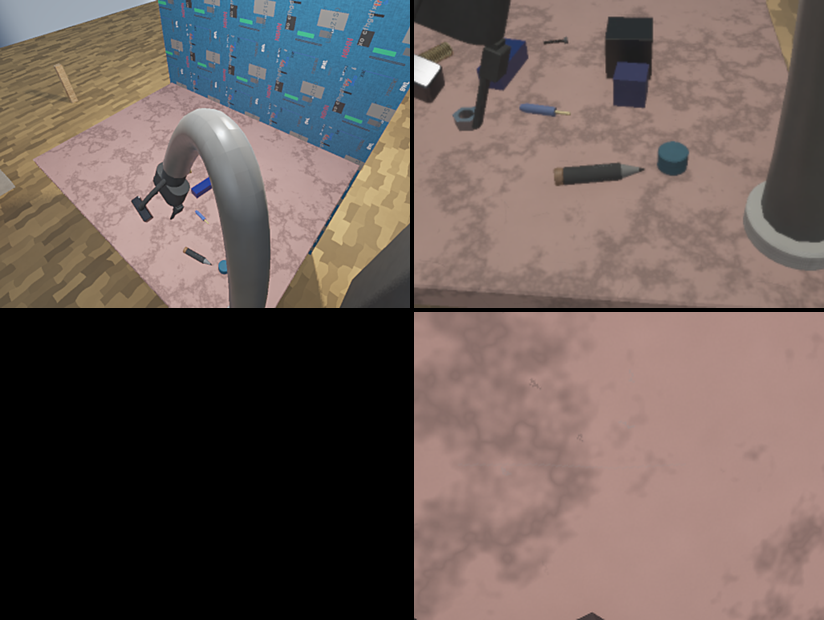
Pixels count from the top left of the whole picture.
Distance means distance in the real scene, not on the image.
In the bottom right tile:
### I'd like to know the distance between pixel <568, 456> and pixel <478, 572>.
~3.8 centimetres

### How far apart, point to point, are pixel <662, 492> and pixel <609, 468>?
~1.8 centimetres

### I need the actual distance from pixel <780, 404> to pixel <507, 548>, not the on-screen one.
~8.7 centimetres

